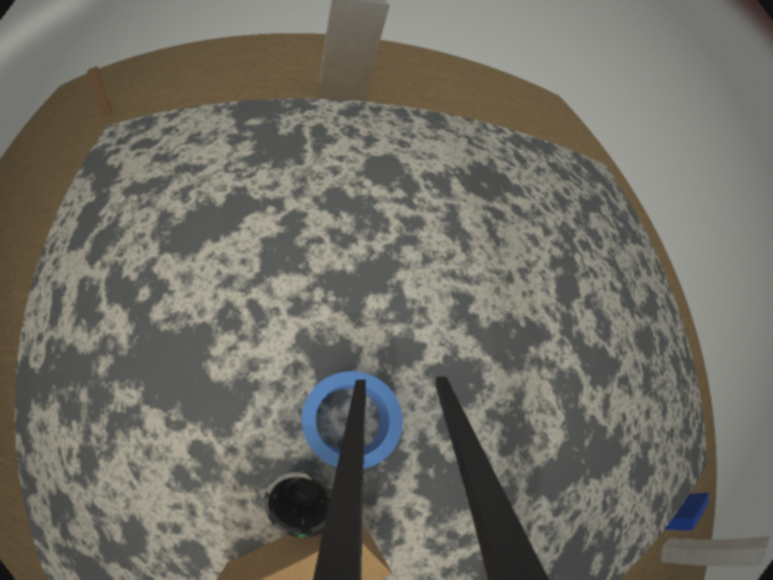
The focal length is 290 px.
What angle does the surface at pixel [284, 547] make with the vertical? 0 deg
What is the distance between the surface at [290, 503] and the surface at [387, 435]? 135mm
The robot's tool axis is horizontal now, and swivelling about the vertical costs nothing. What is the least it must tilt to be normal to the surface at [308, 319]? 90 deg
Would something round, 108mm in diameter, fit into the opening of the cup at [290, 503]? no
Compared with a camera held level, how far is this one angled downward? 62 deg
